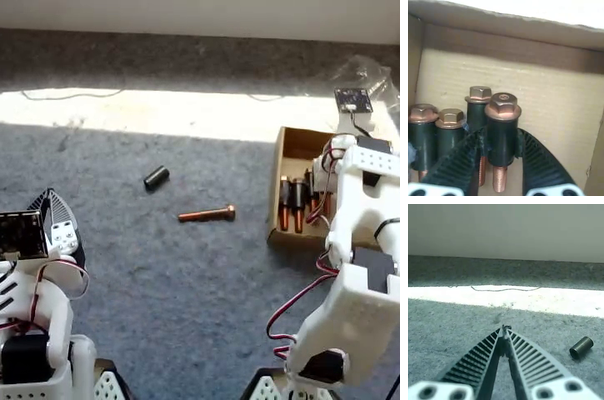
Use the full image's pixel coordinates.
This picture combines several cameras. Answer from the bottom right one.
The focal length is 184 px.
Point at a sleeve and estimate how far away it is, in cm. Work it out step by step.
Position in the image: (581, 347)
Edges: (571, 356), (591, 339)
Size in pixels = sqrt((591 - 571)^2 + (356 - 339)^2) = 26 px
Actual size: about 3.8 cm
Distance = focal length * actual size / size in pixels = 184 * 3.8 / 26 = 26.9 cm
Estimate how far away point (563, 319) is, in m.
0.326
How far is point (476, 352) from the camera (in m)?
0.103
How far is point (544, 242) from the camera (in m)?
0.459
